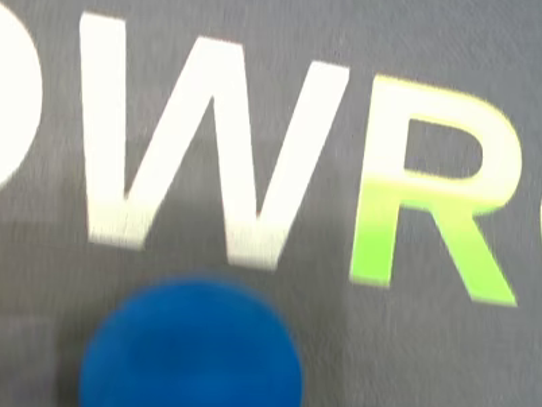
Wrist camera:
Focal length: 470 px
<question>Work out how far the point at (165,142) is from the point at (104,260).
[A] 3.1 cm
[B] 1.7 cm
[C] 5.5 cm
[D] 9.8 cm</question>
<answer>[A] 3.1 cm</answer>
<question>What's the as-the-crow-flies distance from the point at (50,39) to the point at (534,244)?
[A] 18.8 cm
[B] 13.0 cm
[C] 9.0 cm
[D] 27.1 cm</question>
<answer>[B] 13.0 cm</answer>
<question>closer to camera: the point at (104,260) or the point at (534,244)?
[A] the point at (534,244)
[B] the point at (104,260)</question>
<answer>[B] the point at (104,260)</answer>
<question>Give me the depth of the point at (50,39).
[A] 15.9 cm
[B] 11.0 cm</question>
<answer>[B] 11.0 cm</answer>
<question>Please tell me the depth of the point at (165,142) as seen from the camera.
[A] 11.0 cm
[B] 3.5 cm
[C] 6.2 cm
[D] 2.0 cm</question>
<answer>[A] 11.0 cm</answer>
